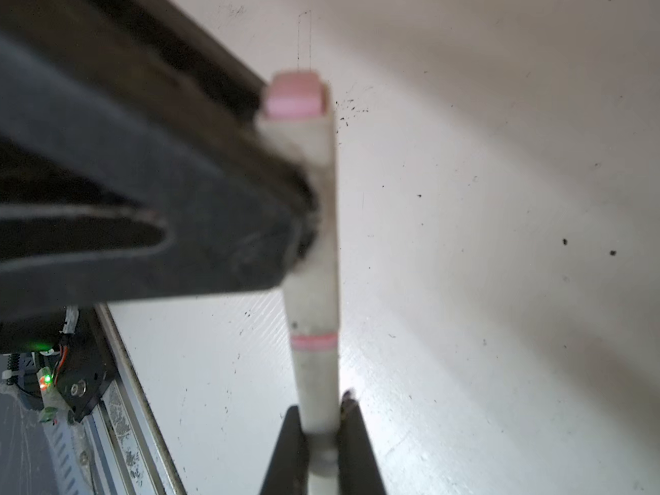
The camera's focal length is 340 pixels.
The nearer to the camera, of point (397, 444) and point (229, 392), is point (397, 444).
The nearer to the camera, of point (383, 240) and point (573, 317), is point (573, 317).
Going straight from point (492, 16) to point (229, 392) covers 11.5 inches.
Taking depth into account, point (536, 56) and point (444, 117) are 2.2 inches apart.
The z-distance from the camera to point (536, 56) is 7.4 inches.
